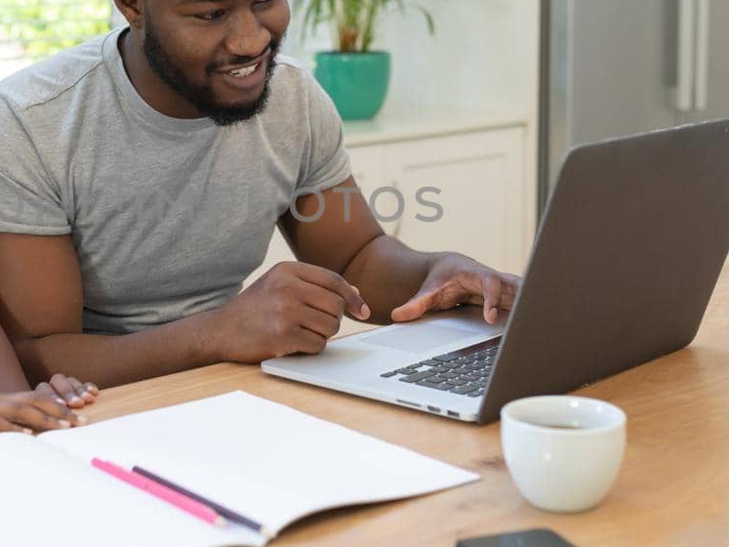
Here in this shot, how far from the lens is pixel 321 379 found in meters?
1.26

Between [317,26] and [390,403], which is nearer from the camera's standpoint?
[390,403]

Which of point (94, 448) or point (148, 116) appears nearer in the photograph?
point (94, 448)

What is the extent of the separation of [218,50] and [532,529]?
0.81 m

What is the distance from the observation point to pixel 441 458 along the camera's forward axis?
42.2 inches

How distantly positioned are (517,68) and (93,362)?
2.09 meters

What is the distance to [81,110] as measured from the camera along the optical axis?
164 cm

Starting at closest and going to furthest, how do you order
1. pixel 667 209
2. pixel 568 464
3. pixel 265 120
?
pixel 568 464, pixel 667 209, pixel 265 120

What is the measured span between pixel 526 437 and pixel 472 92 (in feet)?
8.71

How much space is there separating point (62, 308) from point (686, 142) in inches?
29.3

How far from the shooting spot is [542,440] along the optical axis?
0.93m

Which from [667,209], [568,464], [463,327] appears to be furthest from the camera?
[463,327]

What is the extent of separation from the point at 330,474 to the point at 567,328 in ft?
0.85

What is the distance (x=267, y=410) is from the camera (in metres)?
1.17

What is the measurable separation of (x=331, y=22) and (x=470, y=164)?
59 cm

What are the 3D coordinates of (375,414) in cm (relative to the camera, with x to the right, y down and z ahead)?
(1, 12, 118)

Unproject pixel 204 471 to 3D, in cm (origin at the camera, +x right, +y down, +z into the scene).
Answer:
(-12, 14, 101)

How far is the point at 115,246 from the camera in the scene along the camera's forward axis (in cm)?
169

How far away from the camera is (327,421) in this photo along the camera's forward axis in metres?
1.16

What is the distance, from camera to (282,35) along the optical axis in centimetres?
162

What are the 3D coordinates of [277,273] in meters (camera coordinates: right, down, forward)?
(-0.08, 0.00, 1.35)

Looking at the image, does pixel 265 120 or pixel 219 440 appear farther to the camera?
pixel 265 120

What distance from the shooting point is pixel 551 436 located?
36.6 inches
